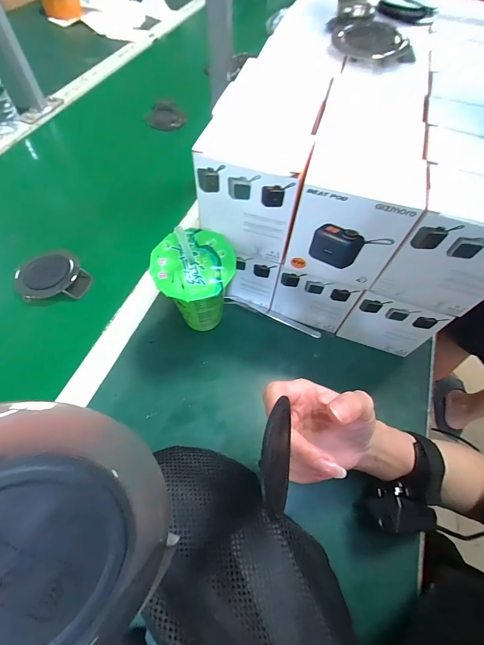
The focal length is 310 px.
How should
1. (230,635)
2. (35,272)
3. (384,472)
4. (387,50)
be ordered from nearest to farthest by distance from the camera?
(230,635)
(384,472)
(387,50)
(35,272)

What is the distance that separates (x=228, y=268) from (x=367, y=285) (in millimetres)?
152

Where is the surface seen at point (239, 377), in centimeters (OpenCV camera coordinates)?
(-0.3, 7.3, 41.0)

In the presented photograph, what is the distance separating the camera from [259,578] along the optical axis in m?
0.246

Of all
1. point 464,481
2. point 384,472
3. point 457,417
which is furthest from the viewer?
point 457,417

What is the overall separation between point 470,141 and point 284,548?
15.56 inches

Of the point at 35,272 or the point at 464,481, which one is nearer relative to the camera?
the point at 464,481

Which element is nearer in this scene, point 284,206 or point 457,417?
point 284,206

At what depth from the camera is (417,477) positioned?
280 mm

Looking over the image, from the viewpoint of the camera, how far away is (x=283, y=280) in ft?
1.230

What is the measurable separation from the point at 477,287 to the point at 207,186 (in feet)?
0.876

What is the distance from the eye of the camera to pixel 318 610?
24.8cm

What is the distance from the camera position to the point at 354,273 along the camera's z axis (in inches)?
12.69

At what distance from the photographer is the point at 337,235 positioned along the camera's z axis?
0.947ft

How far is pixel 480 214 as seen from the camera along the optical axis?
0.266 meters

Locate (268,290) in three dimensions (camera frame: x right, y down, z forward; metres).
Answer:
(0.035, -0.041, 0.398)

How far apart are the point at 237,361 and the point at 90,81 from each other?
765mm

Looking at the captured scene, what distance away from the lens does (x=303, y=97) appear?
1.039 feet

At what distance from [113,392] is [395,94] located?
0.464 metres

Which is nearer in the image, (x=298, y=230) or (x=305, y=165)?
(x=305, y=165)

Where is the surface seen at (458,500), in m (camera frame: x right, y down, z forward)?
(0.222, 0.182, 0.315)

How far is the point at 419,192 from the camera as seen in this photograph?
0.827 ft

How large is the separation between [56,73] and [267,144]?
0.777 metres
